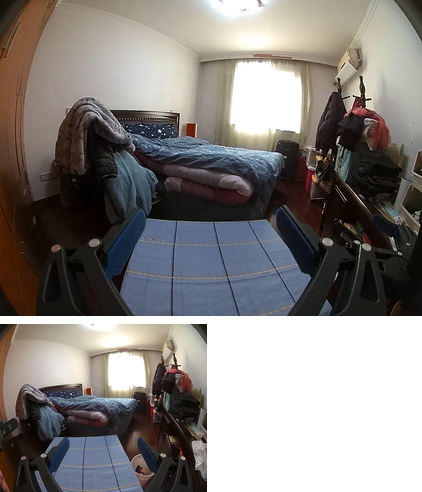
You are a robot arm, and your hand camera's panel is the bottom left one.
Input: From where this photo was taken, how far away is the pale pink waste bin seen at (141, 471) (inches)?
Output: Its depth is about 21.5 in.
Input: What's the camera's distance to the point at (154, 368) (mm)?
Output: Depth: 2430 mm.
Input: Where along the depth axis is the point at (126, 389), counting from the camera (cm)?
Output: 311.5 cm.
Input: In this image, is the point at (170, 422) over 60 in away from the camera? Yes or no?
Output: no
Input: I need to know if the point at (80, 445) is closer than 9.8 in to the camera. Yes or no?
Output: no
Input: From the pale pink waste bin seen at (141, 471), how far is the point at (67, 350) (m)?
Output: That's roughly 3.639 m.
